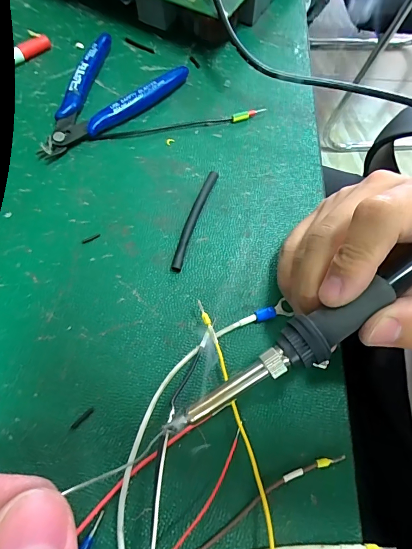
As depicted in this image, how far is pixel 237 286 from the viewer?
0.707ft

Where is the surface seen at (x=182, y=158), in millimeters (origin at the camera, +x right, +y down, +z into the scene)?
(-16, -81, 252)

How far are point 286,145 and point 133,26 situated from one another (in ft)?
0.567

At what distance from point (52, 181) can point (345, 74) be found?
174.2cm

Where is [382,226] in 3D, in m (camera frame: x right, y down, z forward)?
(0.070, -0.019, 0.142)

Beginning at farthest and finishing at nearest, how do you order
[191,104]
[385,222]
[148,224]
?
[191,104] → [148,224] → [385,222]

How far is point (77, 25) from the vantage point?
0.306 metres

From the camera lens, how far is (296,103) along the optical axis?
10.82 inches

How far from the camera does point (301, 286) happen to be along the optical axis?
17.1 centimetres

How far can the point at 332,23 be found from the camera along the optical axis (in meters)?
1.835

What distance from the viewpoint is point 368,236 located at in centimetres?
14.4

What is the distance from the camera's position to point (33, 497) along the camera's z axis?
82 millimetres

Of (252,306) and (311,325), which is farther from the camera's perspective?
(252,306)

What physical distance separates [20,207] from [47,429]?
13.5 cm

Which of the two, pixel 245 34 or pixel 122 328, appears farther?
pixel 245 34

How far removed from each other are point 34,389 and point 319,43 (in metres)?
1.764

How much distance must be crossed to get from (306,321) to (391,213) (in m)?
0.054

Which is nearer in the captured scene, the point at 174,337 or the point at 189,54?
the point at 174,337

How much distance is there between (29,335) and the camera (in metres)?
0.197

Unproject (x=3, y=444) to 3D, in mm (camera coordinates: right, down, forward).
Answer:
(-98, 82, 175)

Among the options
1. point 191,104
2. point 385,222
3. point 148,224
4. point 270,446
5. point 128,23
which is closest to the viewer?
point 385,222

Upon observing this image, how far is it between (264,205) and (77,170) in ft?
0.421

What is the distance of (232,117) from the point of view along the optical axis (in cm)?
26.5
